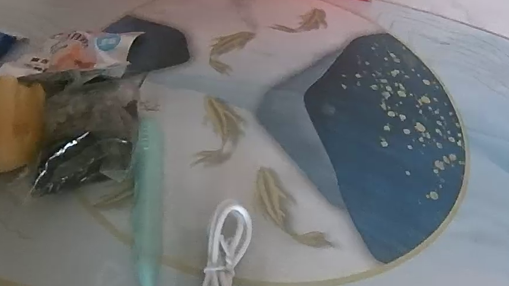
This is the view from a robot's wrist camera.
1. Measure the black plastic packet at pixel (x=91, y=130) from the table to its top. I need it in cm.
3.3
